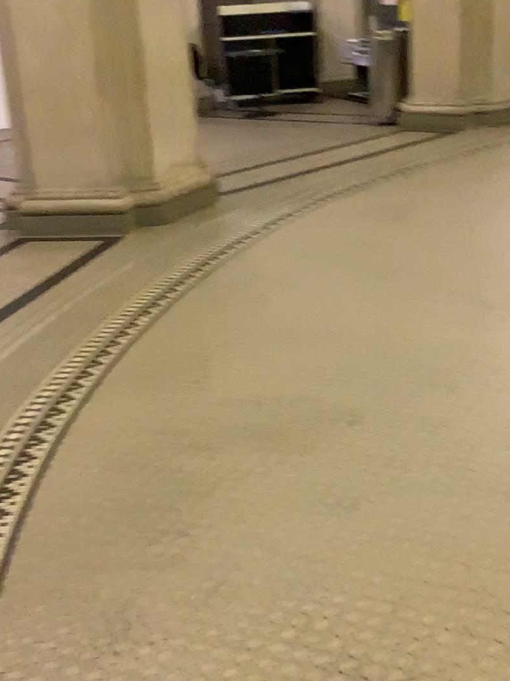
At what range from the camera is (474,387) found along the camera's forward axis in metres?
3.57

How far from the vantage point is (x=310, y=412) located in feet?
11.4

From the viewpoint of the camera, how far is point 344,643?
2253 mm

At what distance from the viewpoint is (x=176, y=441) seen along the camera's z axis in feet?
11.0

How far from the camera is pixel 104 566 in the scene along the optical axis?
2645 millimetres

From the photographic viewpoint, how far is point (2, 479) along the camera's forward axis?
3.17 meters

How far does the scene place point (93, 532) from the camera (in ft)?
9.24

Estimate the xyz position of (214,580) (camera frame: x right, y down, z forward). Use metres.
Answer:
(-0.10, 0.59, 2.54)

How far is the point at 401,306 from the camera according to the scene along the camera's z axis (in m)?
4.51

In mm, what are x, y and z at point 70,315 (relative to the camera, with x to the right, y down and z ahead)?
(-842, -113, 4715)

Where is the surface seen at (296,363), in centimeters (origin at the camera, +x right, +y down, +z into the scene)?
(16, 9, 394)

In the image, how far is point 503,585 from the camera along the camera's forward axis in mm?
2410
